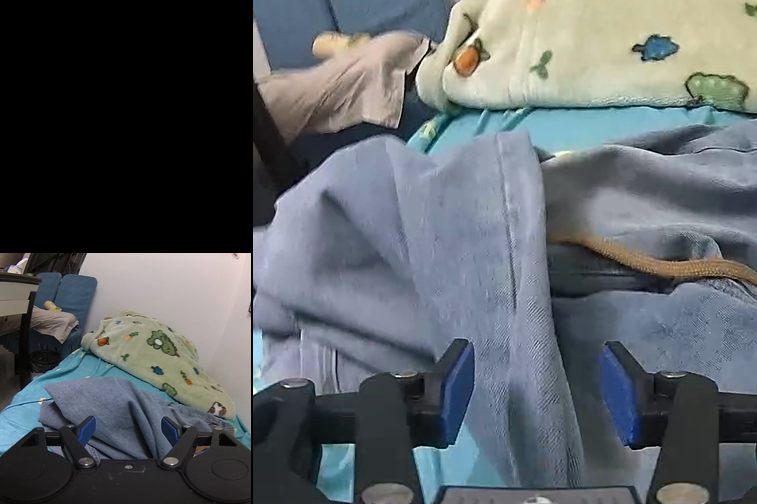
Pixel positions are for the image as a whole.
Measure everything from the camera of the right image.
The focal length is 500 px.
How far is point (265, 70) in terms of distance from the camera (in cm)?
159.5

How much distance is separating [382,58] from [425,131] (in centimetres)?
36.8

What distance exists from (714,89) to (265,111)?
0.786 meters

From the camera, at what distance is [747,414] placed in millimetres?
79

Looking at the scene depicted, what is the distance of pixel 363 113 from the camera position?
994 mm

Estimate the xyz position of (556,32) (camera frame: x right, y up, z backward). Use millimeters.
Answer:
(68, 302, -645)

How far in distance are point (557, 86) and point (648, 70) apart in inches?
5.03

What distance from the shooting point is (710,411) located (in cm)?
7.7

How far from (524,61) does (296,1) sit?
103.2 cm

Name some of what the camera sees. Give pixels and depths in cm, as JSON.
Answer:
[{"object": "brown drawstring", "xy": [714, 272], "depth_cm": 25.8}]

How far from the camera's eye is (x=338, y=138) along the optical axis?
1.096 meters

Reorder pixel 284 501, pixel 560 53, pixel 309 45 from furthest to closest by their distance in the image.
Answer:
1. pixel 309 45
2. pixel 560 53
3. pixel 284 501

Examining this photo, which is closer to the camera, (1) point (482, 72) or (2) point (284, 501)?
(2) point (284, 501)

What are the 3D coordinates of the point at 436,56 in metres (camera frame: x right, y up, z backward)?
(-0.113, 0.308, -0.751)

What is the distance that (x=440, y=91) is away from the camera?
75.8cm

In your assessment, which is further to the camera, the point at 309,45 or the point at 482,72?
the point at 309,45

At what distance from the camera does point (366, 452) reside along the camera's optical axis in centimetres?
6.7

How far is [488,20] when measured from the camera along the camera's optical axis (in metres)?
0.731
